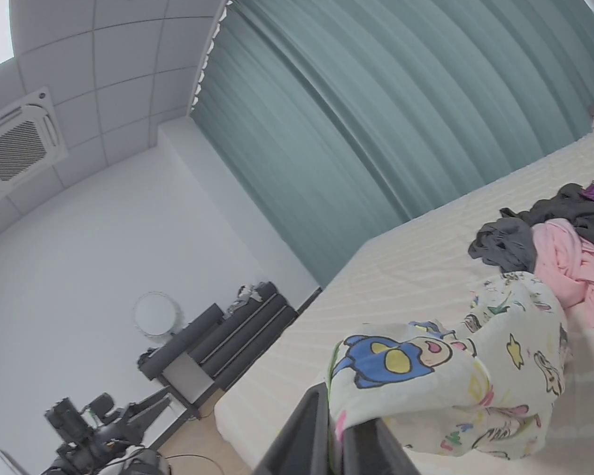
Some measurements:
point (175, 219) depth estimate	112.1 in
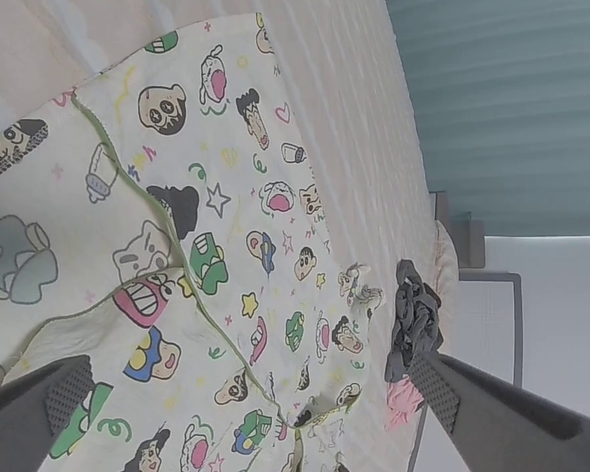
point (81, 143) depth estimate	6.6 in
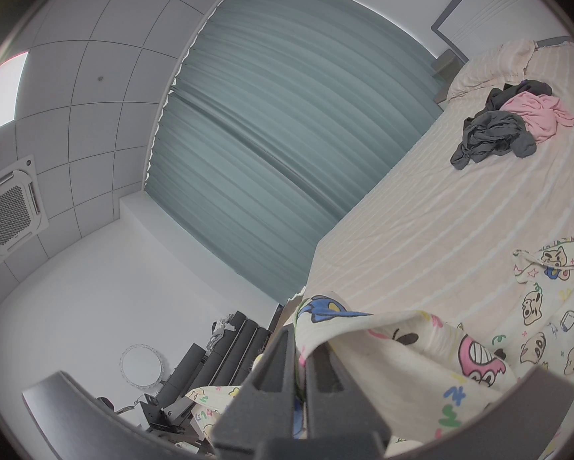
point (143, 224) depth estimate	78.5 in
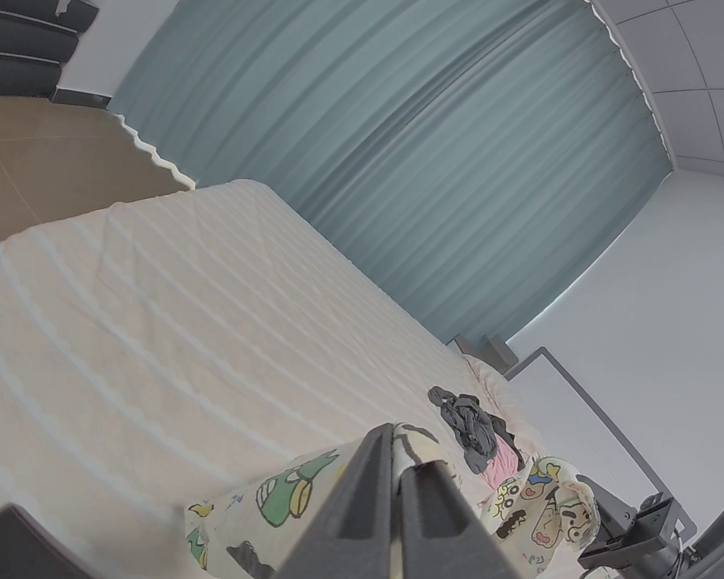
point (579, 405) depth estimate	48.6 in
